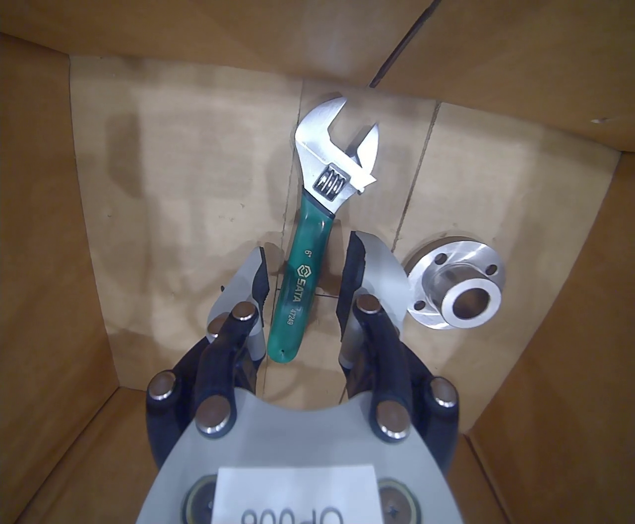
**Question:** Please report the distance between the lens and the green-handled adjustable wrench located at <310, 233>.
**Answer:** About 5.0 inches

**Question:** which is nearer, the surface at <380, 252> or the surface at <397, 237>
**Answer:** The surface at <380, 252>

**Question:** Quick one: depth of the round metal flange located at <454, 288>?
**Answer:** About 4.7 inches

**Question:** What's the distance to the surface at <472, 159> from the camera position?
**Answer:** About 4.7 inches

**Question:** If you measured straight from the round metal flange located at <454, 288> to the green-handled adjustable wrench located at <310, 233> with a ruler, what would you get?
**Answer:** About 3.1 inches

